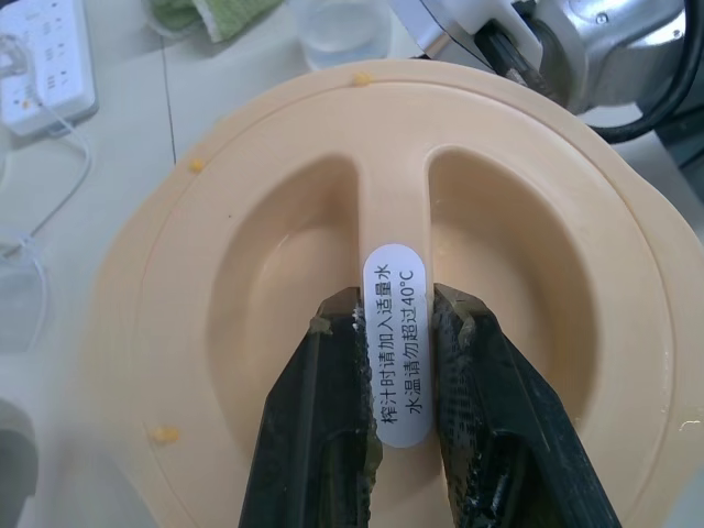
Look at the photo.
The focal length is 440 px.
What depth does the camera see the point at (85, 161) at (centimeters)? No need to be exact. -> 41 cm
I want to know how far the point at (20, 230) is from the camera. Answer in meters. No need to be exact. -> 0.39 m
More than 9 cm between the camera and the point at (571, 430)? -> no
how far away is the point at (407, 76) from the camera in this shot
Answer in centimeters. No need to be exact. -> 11 cm
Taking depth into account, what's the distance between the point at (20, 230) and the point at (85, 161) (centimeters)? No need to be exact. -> 8 cm
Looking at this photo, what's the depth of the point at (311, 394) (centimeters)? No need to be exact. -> 6 cm
